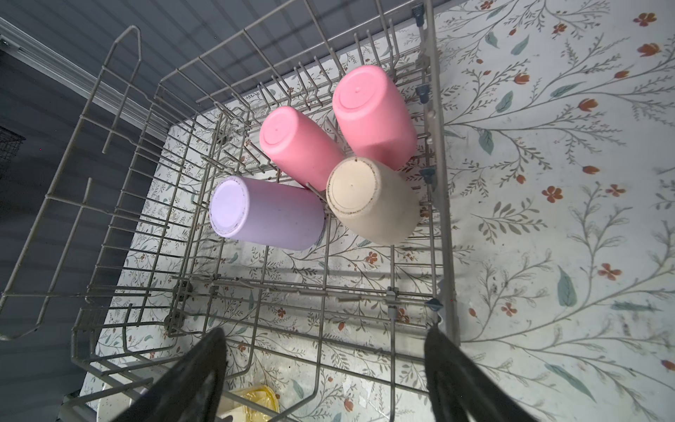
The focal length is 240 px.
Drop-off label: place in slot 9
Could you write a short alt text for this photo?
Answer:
Pink, lilac and beige cups rest in a wire rack on a floral-patterned surface.
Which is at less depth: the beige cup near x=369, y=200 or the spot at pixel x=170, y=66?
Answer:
The beige cup near x=369, y=200.
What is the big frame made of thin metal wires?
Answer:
a wire dish rack
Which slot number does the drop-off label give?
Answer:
slot 9
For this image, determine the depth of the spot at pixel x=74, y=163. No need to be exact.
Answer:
About 0.64m.
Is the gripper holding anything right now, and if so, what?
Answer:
nothing, it's empty
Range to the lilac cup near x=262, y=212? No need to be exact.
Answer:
About 0.24m.
